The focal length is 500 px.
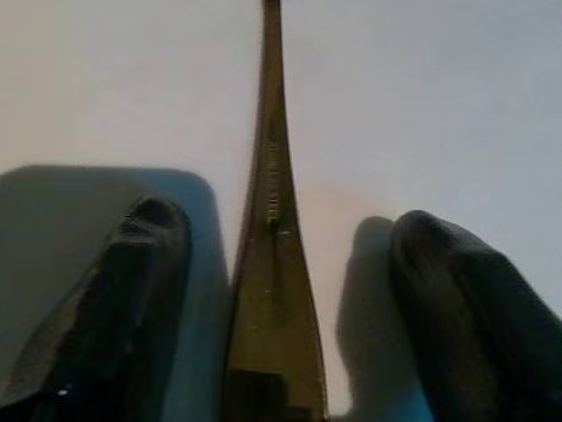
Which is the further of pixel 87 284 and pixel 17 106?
pixel 17 106

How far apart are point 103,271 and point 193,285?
2.9 centimetres

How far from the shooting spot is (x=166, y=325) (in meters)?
0.087

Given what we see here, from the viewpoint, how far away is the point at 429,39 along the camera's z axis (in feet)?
0.464

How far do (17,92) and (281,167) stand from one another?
0.072 meters

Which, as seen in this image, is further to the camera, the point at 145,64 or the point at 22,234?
the point at 145,64

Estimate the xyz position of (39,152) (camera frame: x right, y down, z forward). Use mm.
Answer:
(-58, -14, 115)

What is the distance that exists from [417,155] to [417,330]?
1.80 inches

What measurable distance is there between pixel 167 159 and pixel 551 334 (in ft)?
0.275

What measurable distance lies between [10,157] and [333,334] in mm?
85

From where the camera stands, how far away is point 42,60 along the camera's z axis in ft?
0.420

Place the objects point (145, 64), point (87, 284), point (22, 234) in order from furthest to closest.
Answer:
1. point (145, 64)
2. point (22, 234)
3. point (87, 284)

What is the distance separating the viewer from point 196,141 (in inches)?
4.66

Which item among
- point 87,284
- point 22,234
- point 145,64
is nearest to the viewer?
point 87,284

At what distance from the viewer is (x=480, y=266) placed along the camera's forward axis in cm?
7.6

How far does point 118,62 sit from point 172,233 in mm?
60

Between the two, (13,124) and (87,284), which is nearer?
(87,284)

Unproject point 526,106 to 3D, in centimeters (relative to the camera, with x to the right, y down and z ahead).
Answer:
(6.5, -2.8, 13.4)

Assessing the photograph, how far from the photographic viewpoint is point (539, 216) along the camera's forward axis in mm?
118

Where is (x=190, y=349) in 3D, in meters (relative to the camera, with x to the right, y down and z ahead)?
(-0.017, 0.027, 0.095)

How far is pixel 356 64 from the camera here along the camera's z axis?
0.134 meters

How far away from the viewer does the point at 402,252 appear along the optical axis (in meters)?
0.101

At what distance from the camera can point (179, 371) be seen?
0.305ft
